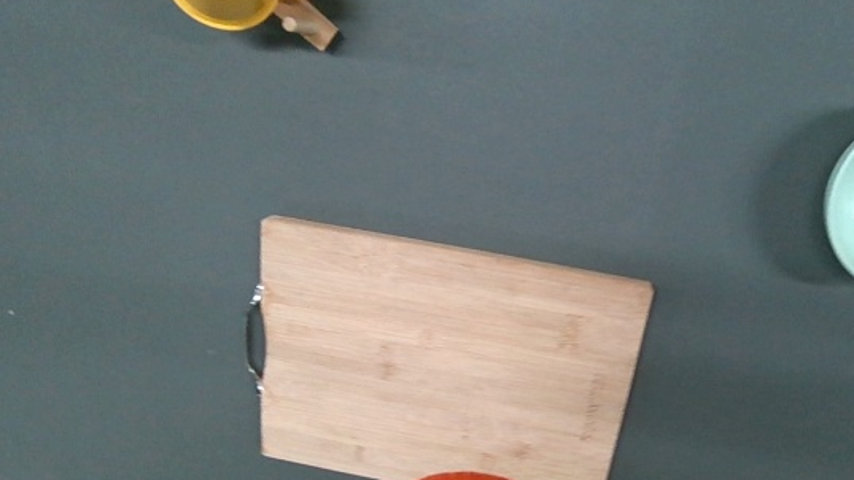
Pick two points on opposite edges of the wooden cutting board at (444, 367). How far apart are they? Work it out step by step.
True span ≈ 32.6 cm
Edges: (265, 334), (625, 401)
Span in the image = √((625 − 265)² + (401 − 334)²) = 366 px
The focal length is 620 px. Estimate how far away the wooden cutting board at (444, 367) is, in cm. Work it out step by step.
Depth = focal length × true span ÷ span in the image = 620 × 32.6 ÷ 366 = 55.2 cm
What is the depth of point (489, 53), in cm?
46.2
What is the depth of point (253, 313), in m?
0.558
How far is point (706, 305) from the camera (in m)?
0.513
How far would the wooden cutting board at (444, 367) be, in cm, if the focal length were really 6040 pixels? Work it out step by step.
Depth = focal length × true span ÷ span in the image = 6040 × 32.6 ÷ 366 = 538.0 cm
